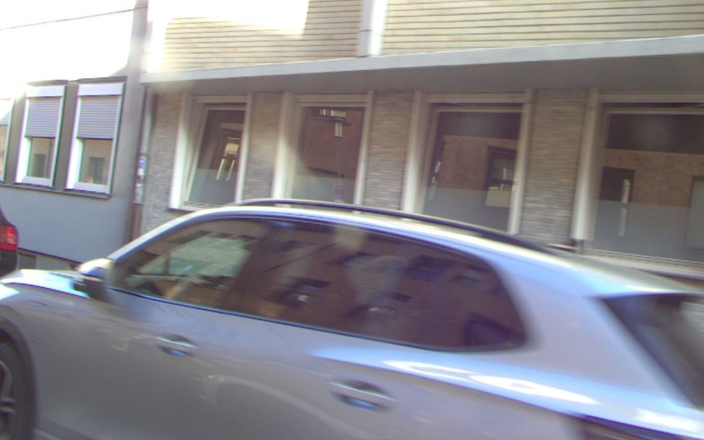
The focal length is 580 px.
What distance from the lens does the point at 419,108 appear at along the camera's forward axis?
6.02m

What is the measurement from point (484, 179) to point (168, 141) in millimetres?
4368

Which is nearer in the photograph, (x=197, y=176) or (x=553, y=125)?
(x=553, y=125)

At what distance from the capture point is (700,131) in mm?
4951

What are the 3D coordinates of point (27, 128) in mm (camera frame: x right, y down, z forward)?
(-5459, -1479, 10631)

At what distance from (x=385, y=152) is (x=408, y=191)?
0.53 m

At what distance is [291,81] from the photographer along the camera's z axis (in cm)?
656

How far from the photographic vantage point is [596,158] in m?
5.18

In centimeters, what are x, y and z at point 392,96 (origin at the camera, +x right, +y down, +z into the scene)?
(44, -127, 626)

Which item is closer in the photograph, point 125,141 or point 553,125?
point 553,125

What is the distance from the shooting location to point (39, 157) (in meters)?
10.4

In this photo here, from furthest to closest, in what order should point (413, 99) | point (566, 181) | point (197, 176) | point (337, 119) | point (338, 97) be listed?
point (337, 119), point (197, 176), point (338, 97), point (413, 99), point (566, 181)

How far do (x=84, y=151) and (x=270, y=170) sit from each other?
404 centimetres

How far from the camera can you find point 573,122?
5122 mm

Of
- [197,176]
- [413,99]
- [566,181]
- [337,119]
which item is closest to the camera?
[566,181]

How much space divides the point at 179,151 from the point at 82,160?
7.84 feet

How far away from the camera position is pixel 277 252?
248cm

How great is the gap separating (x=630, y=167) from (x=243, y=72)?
22.0 ft

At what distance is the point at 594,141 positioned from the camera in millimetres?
5107

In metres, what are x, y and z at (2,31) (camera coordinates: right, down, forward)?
(-6.24, -3.25, 11.38)

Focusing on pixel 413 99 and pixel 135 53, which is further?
pixel 135 53

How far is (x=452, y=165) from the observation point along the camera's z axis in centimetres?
628

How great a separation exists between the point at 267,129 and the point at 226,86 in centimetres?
72
